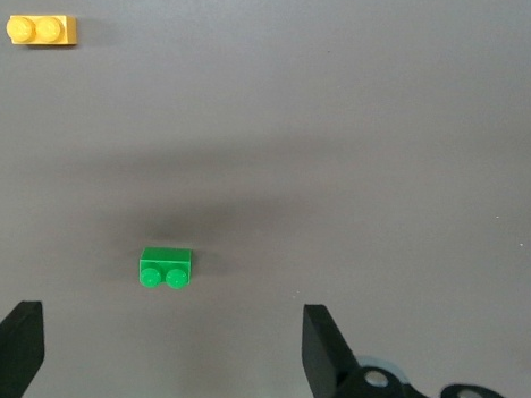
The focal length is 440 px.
Q: Which way — left or right — should the gripper slide to avoid the small green two-stud brick @ x=168, y=265? Return JSON.
A: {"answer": "right"}
Q: The small green two-stud brick @ x=168, y=265 is where the yellow block @ x=26, y=28 has to end up. Which way does it move, left or right? Return JSON.
A: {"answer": "right"}
Q: Moving the yellow block @ x=26, y=28 toward the small green two-stud brick @ x=168, y=265: up or down, as seen in the picture? Return JSON.
A: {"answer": "down"}
